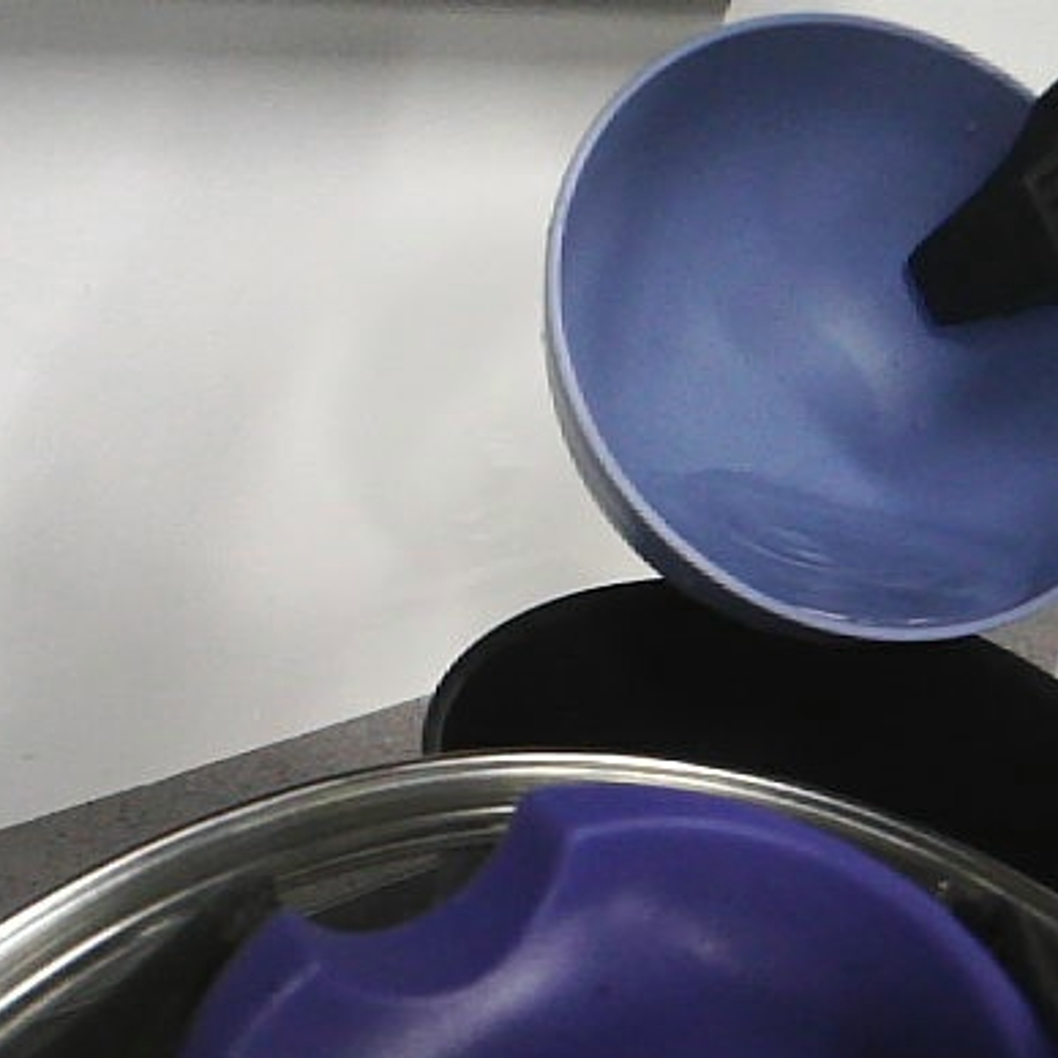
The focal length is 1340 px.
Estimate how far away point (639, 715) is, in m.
0.398
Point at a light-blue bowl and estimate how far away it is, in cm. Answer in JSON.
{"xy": [830, 462], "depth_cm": 34.5}
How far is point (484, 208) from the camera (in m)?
0.491
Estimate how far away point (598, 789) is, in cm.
11.0
